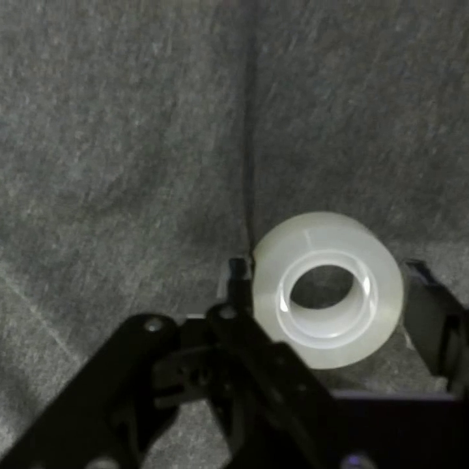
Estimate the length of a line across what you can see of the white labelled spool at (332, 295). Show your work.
Physical span ≈ 6.2 cm
Opposite edges: (269, 232), (381, 344)
Apparent span = √((381 − 269)² + (344 − 232)²) = 158 px
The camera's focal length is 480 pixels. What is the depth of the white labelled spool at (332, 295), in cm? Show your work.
Depth = focal length × physical span / apparent span = 480 × 6.2 / 158 = 18.8 cm
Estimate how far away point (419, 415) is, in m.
0.091
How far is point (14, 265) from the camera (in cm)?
18.6
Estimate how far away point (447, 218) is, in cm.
17.6
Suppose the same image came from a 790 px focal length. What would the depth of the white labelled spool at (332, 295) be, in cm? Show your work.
Depth = focal length × physical span / apparent span = 790 × 6.2 / 158 = 31.0 cm
